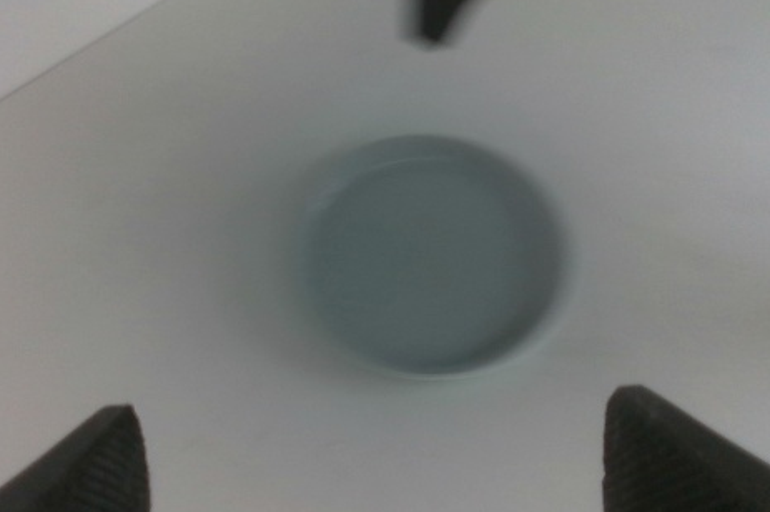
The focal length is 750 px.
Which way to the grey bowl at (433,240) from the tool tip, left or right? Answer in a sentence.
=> In this image, the grey bowl at (433,240) sits on the gripper's right.
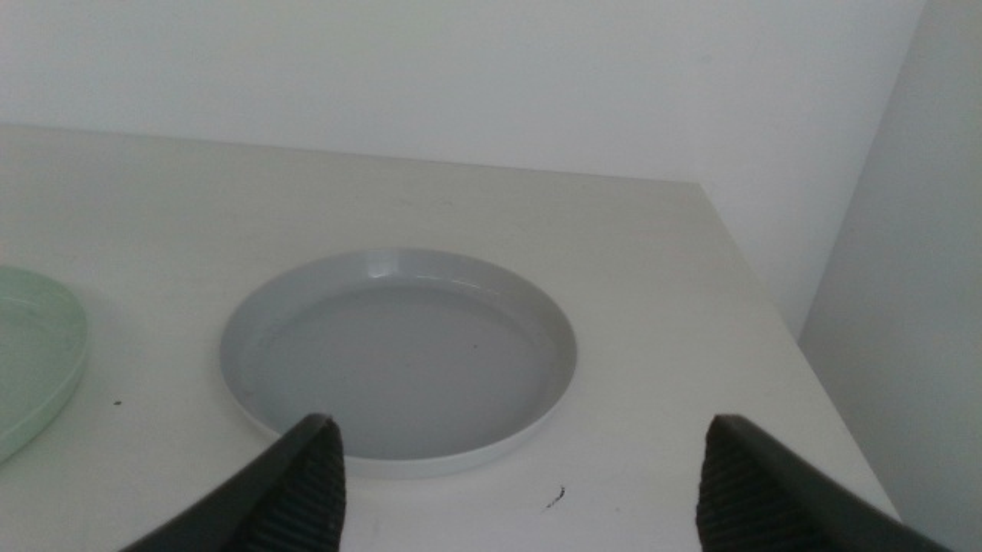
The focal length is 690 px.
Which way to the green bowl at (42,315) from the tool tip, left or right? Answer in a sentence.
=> In this image, the green bowl at (42,315) sits on the gripper's left.
